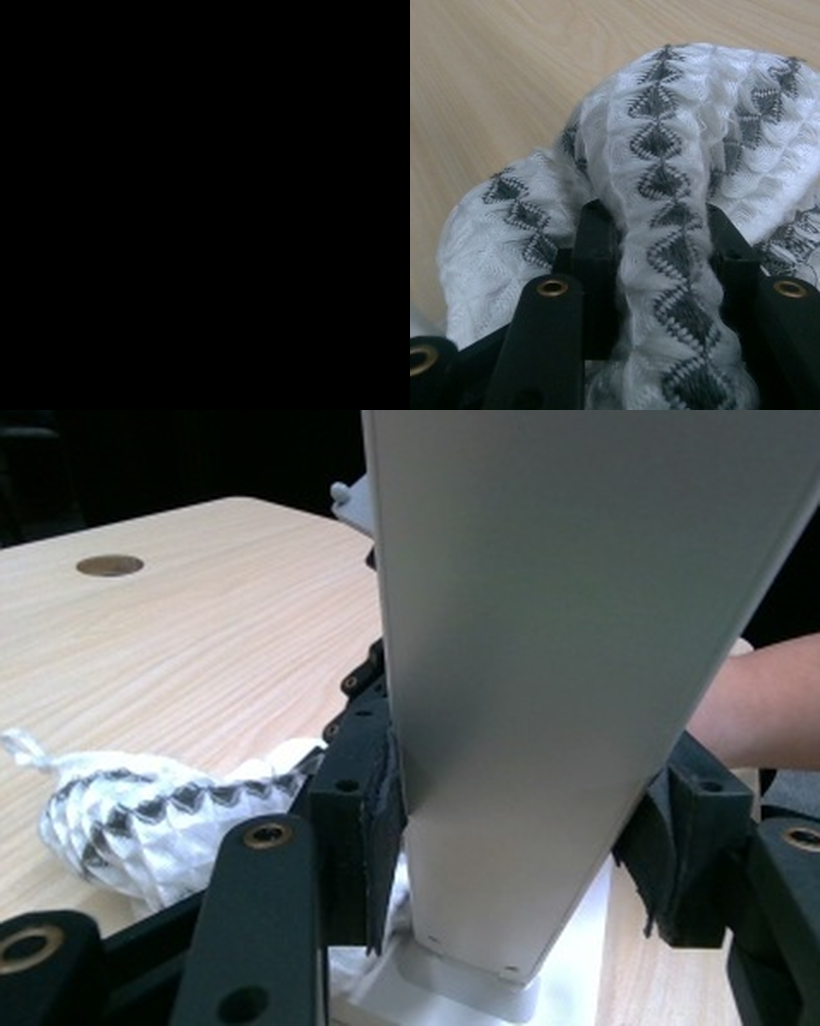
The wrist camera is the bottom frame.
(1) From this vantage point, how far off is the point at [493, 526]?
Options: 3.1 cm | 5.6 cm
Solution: 5.6 cm
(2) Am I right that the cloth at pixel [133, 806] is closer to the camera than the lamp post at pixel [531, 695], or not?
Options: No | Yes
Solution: No
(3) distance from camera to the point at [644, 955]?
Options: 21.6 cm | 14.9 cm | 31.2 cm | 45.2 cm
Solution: 21.6 cm
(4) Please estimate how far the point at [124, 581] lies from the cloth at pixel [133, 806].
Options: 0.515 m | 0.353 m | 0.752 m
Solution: 0.353 m
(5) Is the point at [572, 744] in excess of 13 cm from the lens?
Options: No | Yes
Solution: No
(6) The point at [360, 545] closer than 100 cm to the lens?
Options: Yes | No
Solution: Yes
